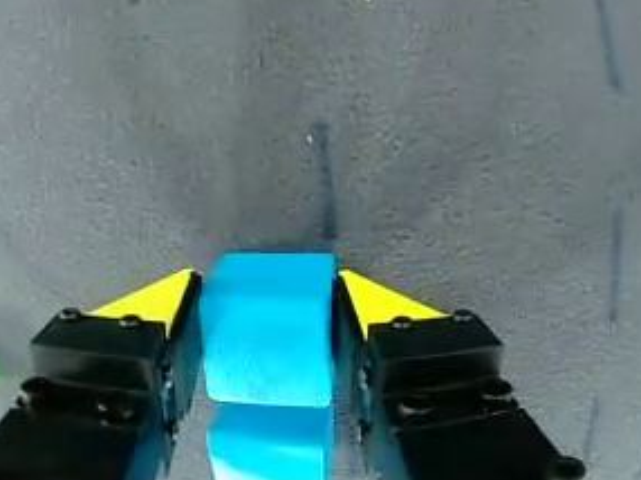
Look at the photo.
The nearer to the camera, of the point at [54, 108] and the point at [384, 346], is the point at [384, 346].
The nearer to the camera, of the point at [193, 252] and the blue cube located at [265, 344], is the blue cube located at [265, 344].
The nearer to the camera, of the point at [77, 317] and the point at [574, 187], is the point at [77, 317].
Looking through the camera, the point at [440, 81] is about 112 millimeters away.
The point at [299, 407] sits 122 millimeters from the camera.
